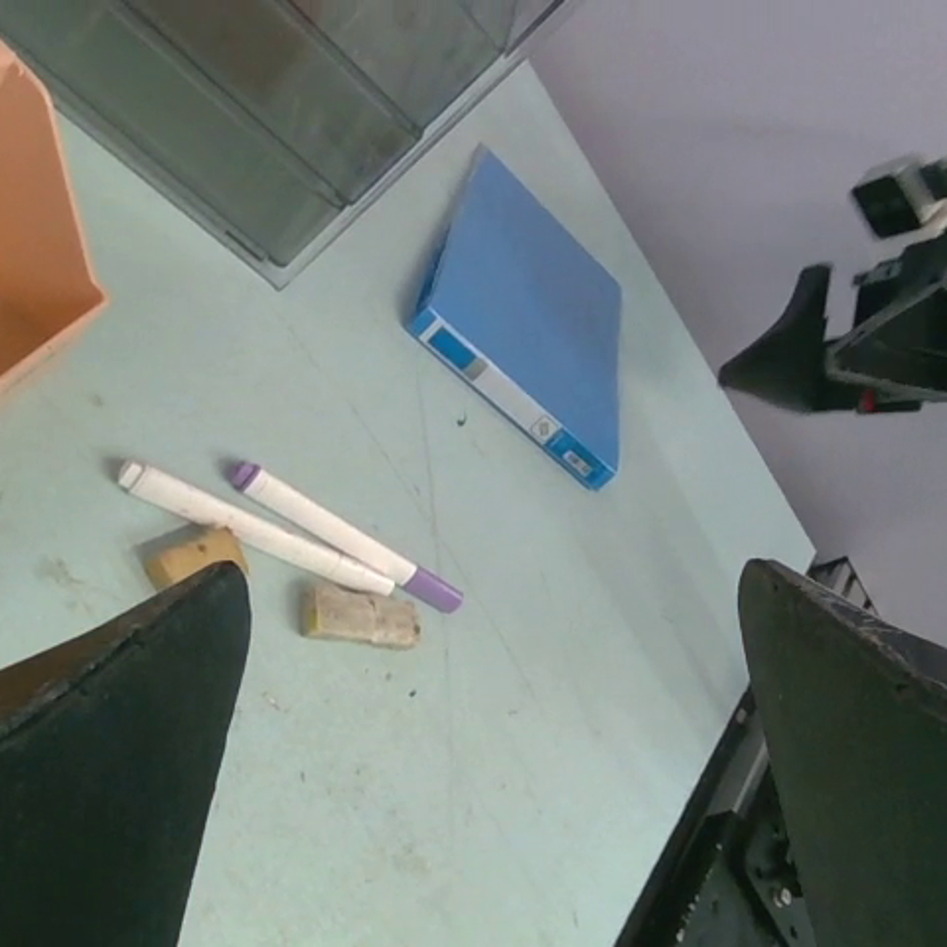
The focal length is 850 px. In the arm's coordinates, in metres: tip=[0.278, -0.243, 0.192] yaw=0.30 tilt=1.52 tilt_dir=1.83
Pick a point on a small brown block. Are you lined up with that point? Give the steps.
Small brown block: at (346, 616)
Going straight down, the gripper lands at: (74, 792)
Gap right in the image: about 0.084 m
Gap up in the image: about 0.084 m
Image right, in the arm's axes = (cos(yaw), sin(yaw)) = (cos(0.30), sin(0.30)) = (0.955, 0.296)
Image up, in the arm's axes = (-sin(yaw), cos(yaw)) = (-0.296, 0.955)
Move = gap right * image right + gap up * image up = 0.084 * (0.955, 0.296) + 0.084 * (-0.296, 0.955) = (0.055, 0.105) m
Goal = tip + move = (0.278, -0.243) + (0.055, 0.105) = (0.333, -0.138) m
Distance to move = sqrt(0.055^2 + 0.105^2) = 0.119 m
Lined up (within 0.02 m)? 0.119 >= 0.02, so no
